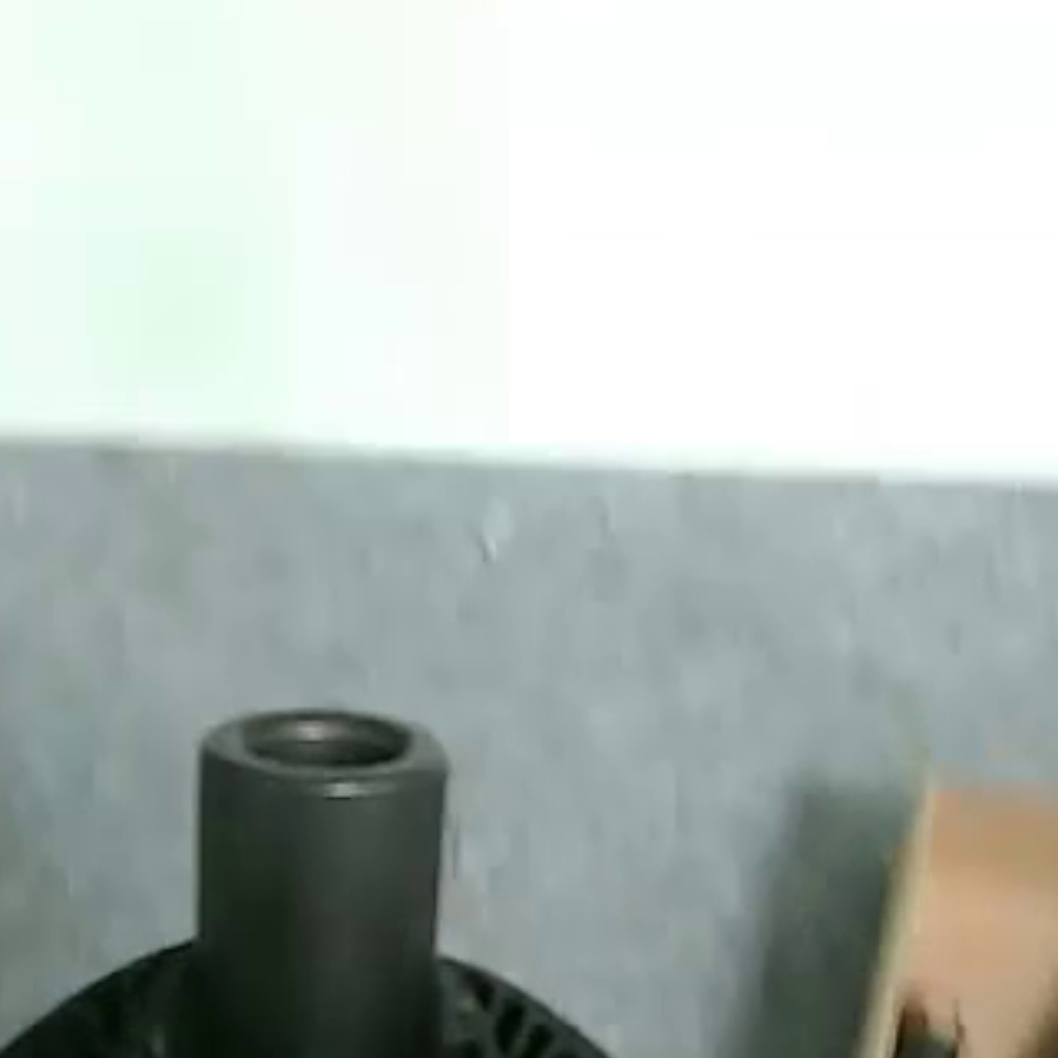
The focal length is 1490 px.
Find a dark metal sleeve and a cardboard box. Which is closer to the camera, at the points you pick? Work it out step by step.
Dark metal sleeve: at (319, 805), depth ≈ 10.0 cm
Cardboard box: at (1023, 897), depth ≈ 40.5 cm
Depths: 10.0 < 40.5
Closer to the camera: dark metal sleeve
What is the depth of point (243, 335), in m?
0.506
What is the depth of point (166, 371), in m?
0.527
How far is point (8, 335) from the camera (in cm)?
52.7
